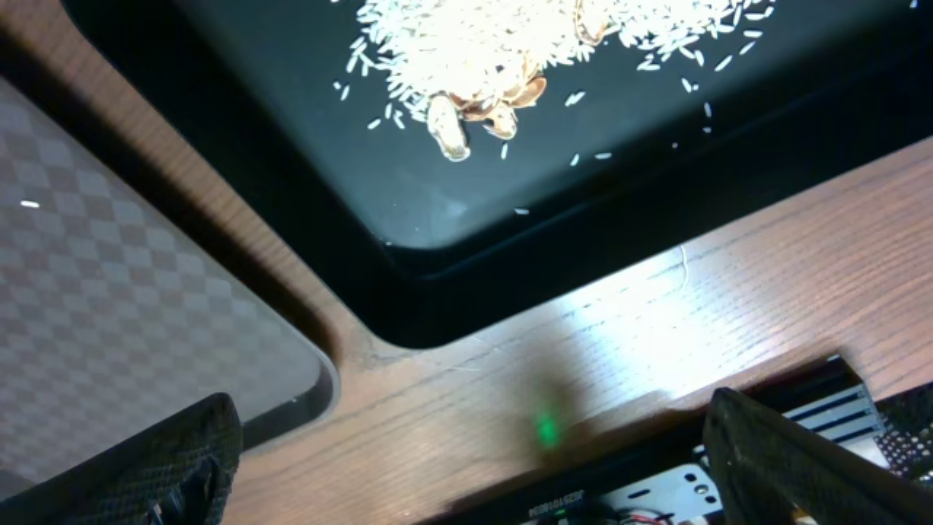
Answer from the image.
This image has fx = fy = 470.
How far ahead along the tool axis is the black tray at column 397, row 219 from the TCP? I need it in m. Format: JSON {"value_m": 0.136}
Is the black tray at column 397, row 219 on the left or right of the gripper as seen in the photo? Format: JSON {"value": "left"}
